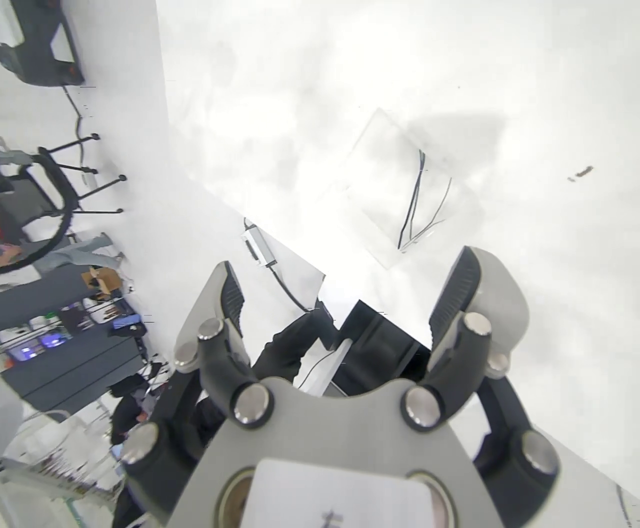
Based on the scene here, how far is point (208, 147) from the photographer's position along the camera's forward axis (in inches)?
12.72

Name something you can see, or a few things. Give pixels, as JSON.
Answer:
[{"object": "clear tray", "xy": [385, 190]}]

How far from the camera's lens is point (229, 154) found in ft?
1.00

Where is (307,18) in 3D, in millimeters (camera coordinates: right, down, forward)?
(-27, -198, 194)

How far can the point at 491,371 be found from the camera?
0.07 metres

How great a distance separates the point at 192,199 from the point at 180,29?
1.69 metres

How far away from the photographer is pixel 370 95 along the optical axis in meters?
0.19

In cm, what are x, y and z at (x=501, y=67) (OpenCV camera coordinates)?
(10.6, -11.7, 14.6)

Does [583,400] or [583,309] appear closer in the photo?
[583,309]

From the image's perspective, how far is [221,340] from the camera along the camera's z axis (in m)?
0.08

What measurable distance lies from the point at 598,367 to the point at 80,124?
366.3 centimetres

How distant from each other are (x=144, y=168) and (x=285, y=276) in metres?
1.64

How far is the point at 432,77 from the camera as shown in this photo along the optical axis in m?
0.17

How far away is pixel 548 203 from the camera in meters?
0.16

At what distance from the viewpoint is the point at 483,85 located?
153 millimetres

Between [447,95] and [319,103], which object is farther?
[319,103]

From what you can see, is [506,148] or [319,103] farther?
[319,103]

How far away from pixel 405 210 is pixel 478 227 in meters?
0.06
